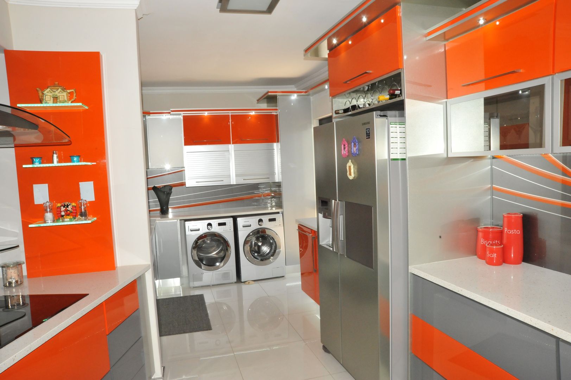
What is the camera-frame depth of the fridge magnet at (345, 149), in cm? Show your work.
Edge pixels: (344, 138), (344, 157)
Actual size across the view ≈ 12.8 cm
Size in pixels = 157 - 138 = 19 px
Focal length ≈ 380 px
Distance from the camera = focal length * actual size / size in pixels = 380 * 12.8 / 19 = 256.0 cm
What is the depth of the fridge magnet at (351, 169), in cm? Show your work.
Edge pixels: (350, 159), (351, 179)
Actual size across the view ≈ 12.7 cm
Size in pixels = sqrt((351 - 350)^2 + (179 - 159)^2) = 20 px
Distance from the camera = focal length * actual size / size in pixels = 380 * 12.7 / 20 = 241.3 cm
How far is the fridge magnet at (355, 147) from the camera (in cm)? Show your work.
Edge pixels: (355, 136), (354, 156)
Actual size across the view ≈ 12.4 cm
Size in pixels = sqrt((355 - 354)^2 + (156 - 136)^2) = 20 px
Distance from the camera = focal length * actual size / size in pixels = 380 * 12.4 / 20 = 235.6 cm
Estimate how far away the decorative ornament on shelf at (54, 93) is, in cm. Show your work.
Edge pixels: (37, 93), (76, 92)
Actual size across the view ≈ 23.8 cm
Size in pixels = sqrt((76 - 37)^2 + (93 - 92)^2) = 39 px
Distance from the camera = focal length * actual size / size in pixels = 380 * 23.8 / 39 = 231.9 cm
